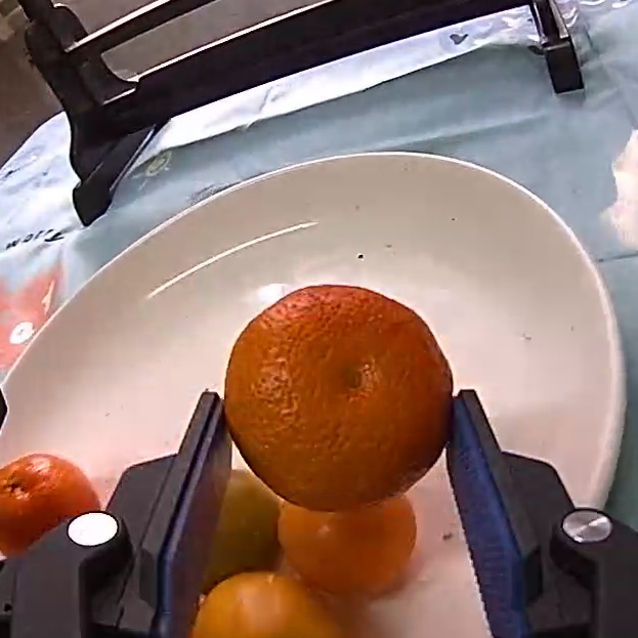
<question>Where, right or left, would the white plate at pixel (109,383) be in a top-bottom flipped copy of the picture?</question>
<answer>Left.</answer>
<question>For the slowest grab of the white plate at pixel (109,383), should the gripper parked at the right or left edge of the picture be used?</question>
<answer>Right.</answer>
